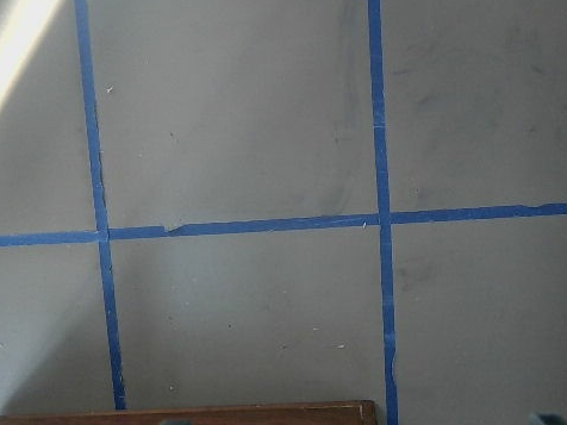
**Question:** Find the depth of point x=253, y=416. Use mm. Roughly is fine. Tell me briefly.
**Answer:** Close to 459mm.

**Question:** Find the depth of point x=38, y=201. Use mm. Roughly is fine. Tell me briefly.
**Answer:** Close to 490mm.

**Question:** Find the depth of point x=349, y=72. Use mm. Roughly is fine. Tell me briefly.
**Answer:** Close to 453mm.

**Question:** Find the depth of point x=86, y=242. Use mm. Roughly is fine. Tell me briefly.
**Answer:** Close to 489mm.

**Question:** Find the depth of point x=262, y=197. Use mm. Roughly is fine. Tell me briefly.
**Answer:** Close to 470mm.

**Question:** Find the depth of point x=430, y=417. Use mm. Roughly is fine. Tell me briefly.
**Answer:** Close to 472mm.

